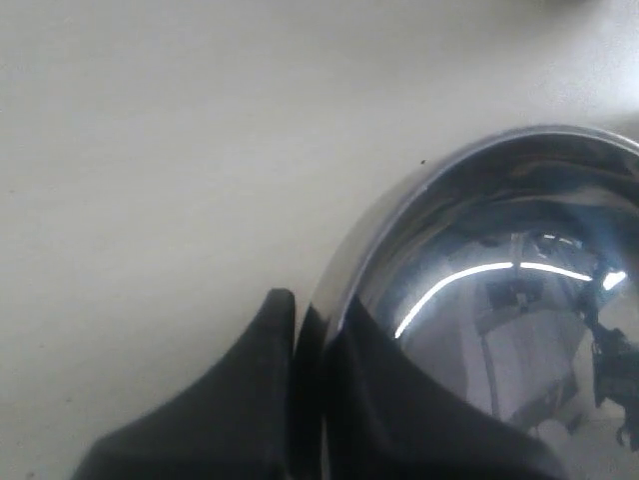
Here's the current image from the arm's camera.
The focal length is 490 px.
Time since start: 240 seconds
<question>the depth at pixel (70, 185)?</question>
<answer>approximately 164 mm</answer>
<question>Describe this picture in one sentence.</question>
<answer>Dark gripper fingers are at the rim of a shiny metal bowl, with a plain pale surface behind it.</answer>
<question>What is the depth value of the smooth steel bowl @ (498, 301)?</question>
<answer>approximately 186 mm</answer>
<question>Is pixel (304, 62) at less than 100 mm from the camera?</question>
<answer>no</answer>
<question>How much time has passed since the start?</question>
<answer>240 seconds</answer>
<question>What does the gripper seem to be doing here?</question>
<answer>Gripping a bowl by its rim</answer>
<question>Pixel (340, 141) — depth?</question>
<answer>approximately 199 mm</answer>
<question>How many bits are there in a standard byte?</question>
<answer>Eight bits</answer>
